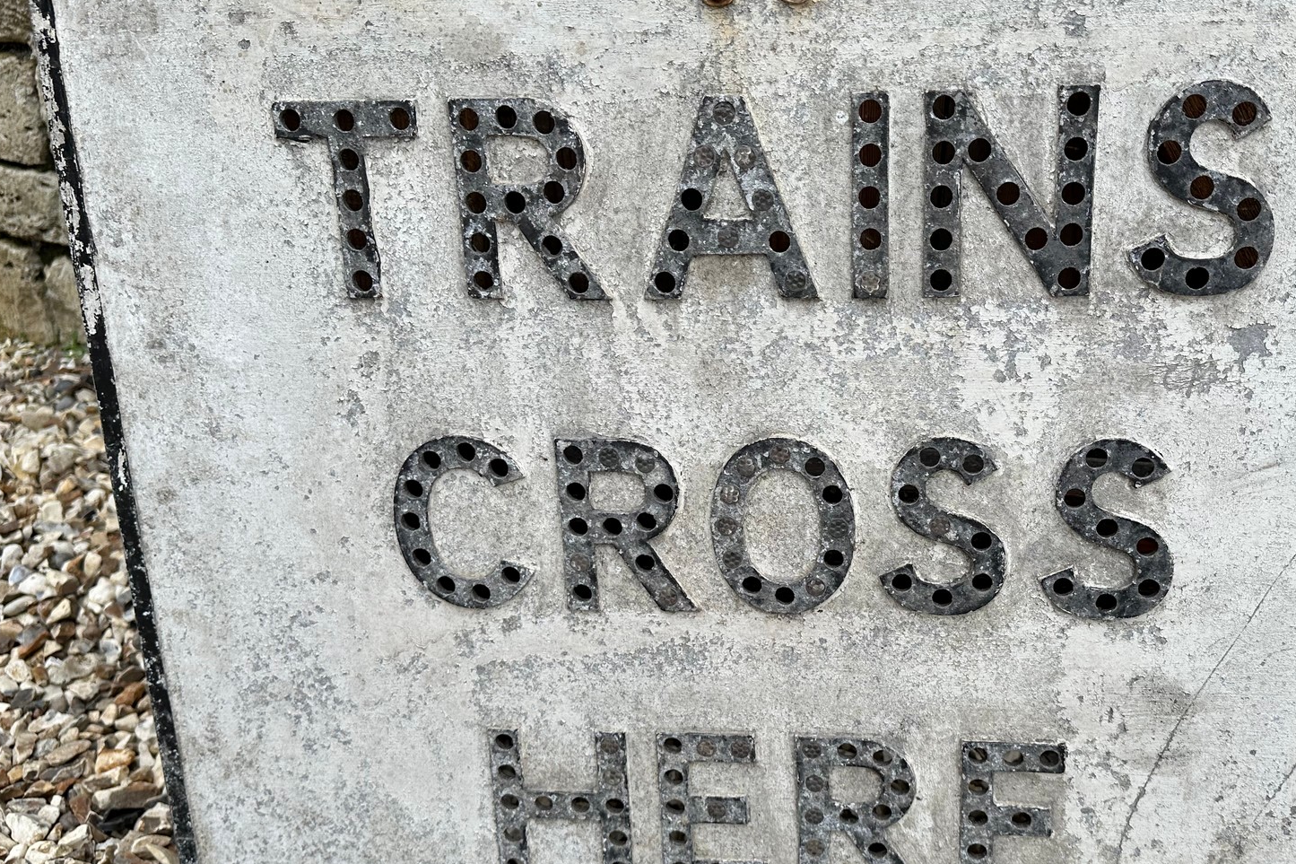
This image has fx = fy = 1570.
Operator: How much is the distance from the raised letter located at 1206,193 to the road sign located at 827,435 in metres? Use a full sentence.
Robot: As the crow flies, the raised letter located at 1206,193 to the road sign located at 827,435 is 0.209 m.
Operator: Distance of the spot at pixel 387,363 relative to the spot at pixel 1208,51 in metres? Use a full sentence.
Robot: The spot at pixel 387,363 lies at a distance from the spot at pixel 1208,51 of about 0.411 m.
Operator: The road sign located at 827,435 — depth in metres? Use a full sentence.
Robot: Relative to the camera, the road sign located at 827,435 sits at a depth of 0.754 m.
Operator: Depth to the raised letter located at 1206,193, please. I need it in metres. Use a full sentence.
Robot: The raised letter located at 1206,193 appears at a camera distance of 0.722 m.
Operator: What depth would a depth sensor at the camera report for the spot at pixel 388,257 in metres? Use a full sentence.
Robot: The distance from the camera to the spot at pixel 388,257 is 0.752 m.
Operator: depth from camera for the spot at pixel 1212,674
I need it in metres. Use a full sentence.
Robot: As far as I can tell, the spot at pixel 1212,674 is 0.768 m from the camera.
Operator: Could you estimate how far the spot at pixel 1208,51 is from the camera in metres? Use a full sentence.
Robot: The spot at pixel 1208,51 is at a depth of 0.691 m.
